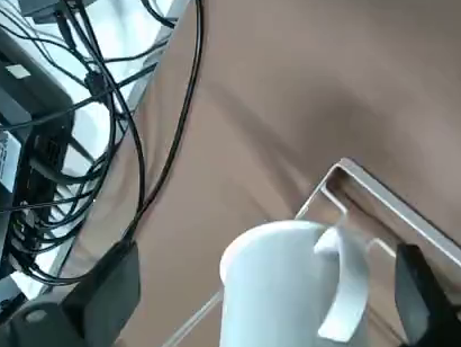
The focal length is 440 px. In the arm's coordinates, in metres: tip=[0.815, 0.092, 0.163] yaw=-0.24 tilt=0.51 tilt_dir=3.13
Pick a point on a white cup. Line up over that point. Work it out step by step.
White cup: at (295, 276)
Where the gripper would land: (401, 132)
Gap right in the picture ~ -0.007 m
Gap up in the picture ~ -0.031 m
Picture right, in the arm's axes = (cos(yaw), sin(yaw)) = (cos(-0.24), sin(-0.24)) = (0.971, -0.238)
Picture up, in the arm's axes = (-sin(yaw), cos(yaw)) = (0.238, 0.971)
Move = gap right * picture right + gap up * picture up = -0.007 * (0.971, -0.238) + (-0.031) * (0.238, 0.971) = (-0.014, -0.028) m
New position = tip + move = (0.815, 0.092) + (-0.014, -0.028) = (0.801, 0.064) m
Distance to move = sqrt((-0.014)**2 + (-0.028)**2) = 0.031 m
Lined up to begin with (within 0.02 m)? 0.031 >= 0.02, so no
